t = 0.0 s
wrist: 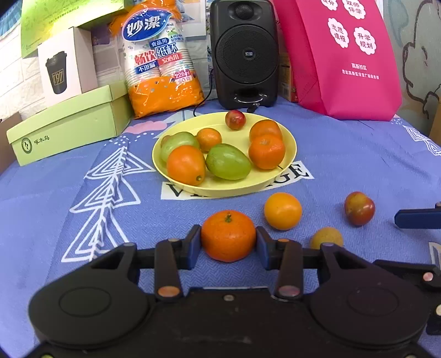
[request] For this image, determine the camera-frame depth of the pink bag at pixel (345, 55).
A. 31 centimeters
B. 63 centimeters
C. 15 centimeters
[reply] A
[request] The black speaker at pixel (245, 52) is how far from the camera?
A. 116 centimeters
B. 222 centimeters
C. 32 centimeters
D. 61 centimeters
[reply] C
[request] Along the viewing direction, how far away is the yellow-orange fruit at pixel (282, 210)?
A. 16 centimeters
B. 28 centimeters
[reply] A
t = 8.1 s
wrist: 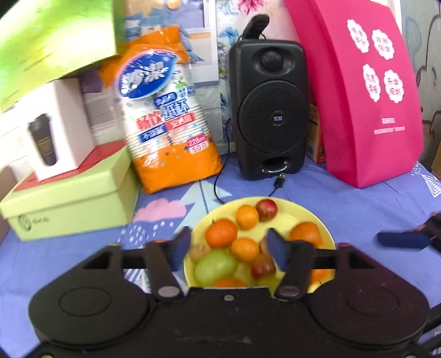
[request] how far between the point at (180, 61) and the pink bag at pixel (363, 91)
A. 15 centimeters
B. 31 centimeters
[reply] B
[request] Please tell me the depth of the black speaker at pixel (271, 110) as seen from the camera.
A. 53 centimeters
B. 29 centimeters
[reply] B
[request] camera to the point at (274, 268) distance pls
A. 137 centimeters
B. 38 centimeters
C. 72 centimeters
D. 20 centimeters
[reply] D
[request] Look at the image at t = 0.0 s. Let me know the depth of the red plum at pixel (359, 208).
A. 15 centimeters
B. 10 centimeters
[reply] A
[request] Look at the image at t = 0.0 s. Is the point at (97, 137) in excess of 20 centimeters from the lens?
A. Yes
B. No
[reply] A
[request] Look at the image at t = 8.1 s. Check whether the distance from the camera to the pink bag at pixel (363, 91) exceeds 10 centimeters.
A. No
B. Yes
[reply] B
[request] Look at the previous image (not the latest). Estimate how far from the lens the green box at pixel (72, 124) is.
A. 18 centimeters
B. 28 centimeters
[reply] B
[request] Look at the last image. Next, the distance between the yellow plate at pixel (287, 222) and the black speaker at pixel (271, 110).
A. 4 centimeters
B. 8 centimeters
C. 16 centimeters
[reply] C
